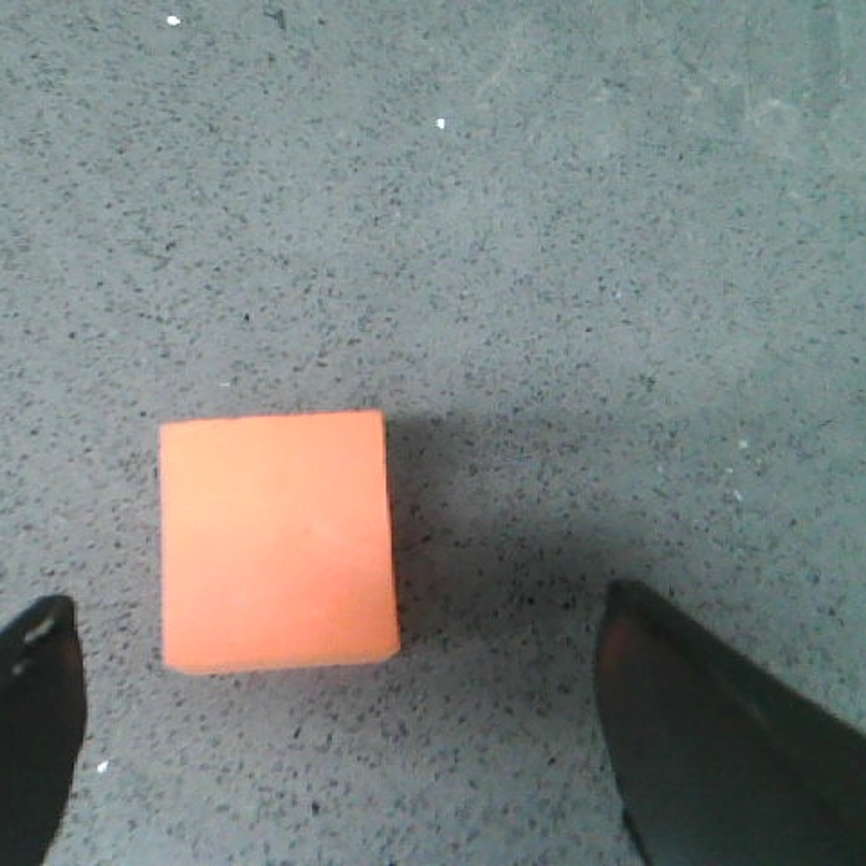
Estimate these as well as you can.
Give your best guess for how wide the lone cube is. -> Approximately 5.8 cm
